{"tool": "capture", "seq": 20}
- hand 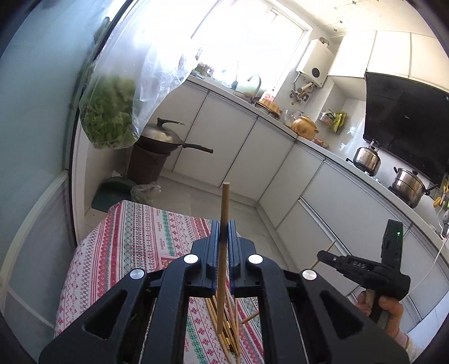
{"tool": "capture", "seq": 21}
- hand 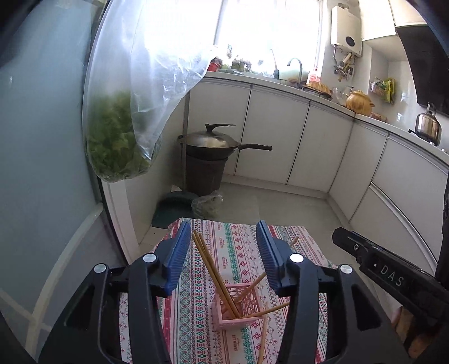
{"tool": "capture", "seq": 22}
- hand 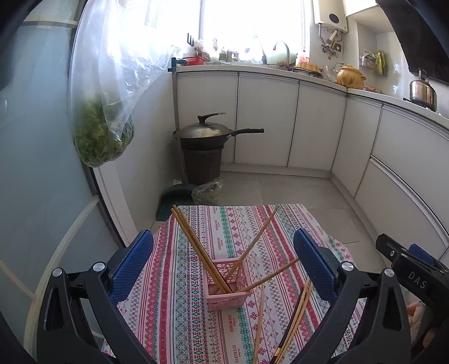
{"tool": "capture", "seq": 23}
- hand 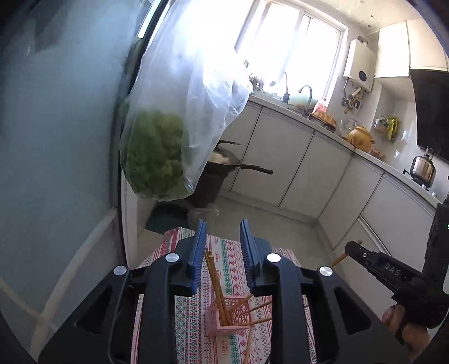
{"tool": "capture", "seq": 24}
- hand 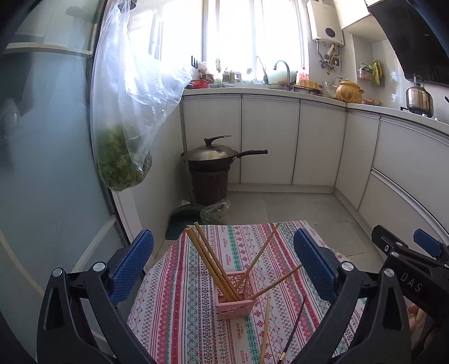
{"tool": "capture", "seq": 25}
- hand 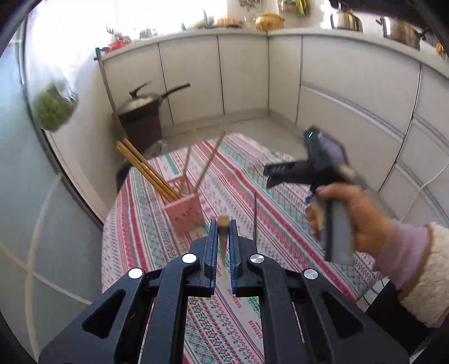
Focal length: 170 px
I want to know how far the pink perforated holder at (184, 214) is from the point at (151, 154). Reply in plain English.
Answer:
The pink perforated holder at (184, 214) and the point at (151, 154) sit about 625 mm from each other.
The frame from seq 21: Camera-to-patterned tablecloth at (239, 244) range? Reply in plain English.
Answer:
Judging by eye, the patterned tablecloth at (239, 244) is 484 mm from the camera.
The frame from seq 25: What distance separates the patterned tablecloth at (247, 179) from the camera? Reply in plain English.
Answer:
The depth of the patterned tablecloth at (247, 179) is 482 mm.
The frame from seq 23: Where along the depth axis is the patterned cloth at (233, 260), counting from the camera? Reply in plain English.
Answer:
Relative to the camera, the patterned cloth at (233, 260) sits at a depth of 505 mm.
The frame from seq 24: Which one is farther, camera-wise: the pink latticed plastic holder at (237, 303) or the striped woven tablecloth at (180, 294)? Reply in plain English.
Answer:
Of the pink latticed plastic holder at (237, 303) and the striped woven tablecloth at (180, 294), the one farther from the camera is the striped woven tablecloth.
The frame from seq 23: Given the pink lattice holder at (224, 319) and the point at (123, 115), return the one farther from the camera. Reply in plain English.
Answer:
Of the pink lattice holder at (224, 319) and the point at (123, 115), the one with the larger depth is the pink lattice holder at (224, 319).
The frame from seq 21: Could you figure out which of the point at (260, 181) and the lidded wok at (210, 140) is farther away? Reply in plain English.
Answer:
From the camera's viewpoint, the farther of the point at (260, 181) and the lidded wok at (210, 140) is the point at (260, 181).
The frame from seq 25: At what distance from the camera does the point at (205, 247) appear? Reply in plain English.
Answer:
The range from the camera to the point at (205, 247) is 92 mm.
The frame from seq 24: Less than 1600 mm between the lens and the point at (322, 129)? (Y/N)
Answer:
Y.
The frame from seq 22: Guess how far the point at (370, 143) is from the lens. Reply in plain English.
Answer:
From where the picture was taken, the point at (370, 143) is about 737 mm away.
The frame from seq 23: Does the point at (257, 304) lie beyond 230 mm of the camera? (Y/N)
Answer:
Y.
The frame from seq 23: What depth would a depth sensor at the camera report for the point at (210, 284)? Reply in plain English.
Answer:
Measured from the camera, the point at (210, 284) is 410 mm away.
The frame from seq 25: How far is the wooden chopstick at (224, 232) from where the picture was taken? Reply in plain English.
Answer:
The camera's distance to the wooden chopstick at (224, 232) comes out to 125 mm.
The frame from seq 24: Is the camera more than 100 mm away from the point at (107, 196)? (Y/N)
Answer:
Y.
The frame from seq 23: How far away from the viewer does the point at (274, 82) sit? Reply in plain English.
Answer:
The camera sees the point at (274, 82) at a depth of 1440 mm.
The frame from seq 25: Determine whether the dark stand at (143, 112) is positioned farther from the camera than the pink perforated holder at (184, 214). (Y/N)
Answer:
Y.
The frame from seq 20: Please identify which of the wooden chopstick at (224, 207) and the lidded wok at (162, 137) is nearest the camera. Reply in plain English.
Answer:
Between the wooden chopstick at (224, 207) and the lidded wok at (162, 137), the lens is nearest to the wooden chopstick.
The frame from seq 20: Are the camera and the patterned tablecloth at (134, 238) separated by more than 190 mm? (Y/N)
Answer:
Y.
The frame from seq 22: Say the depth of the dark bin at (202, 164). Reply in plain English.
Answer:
The image puts the dark bin at (202, 164) at a depth of 986 mm.
